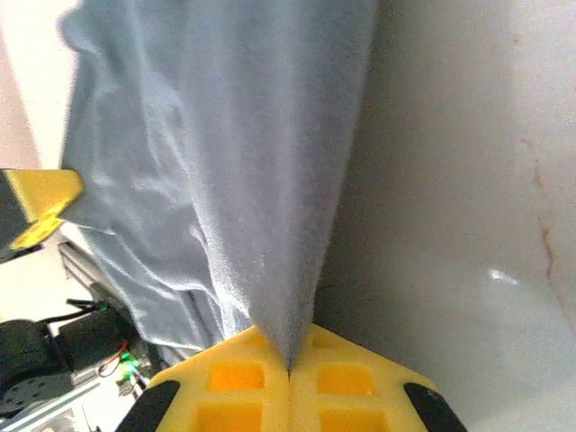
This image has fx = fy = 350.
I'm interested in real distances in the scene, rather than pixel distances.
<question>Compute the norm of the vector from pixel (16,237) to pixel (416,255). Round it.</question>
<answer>0.23 m</answer>
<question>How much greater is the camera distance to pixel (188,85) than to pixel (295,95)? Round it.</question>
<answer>0.04 m</answer>
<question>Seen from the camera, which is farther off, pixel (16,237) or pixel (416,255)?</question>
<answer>pixel (16,237)</answer>
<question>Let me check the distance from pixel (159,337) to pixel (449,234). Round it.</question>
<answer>0.23 m</answer>
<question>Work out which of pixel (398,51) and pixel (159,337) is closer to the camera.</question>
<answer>pixel (398,51)</answer>
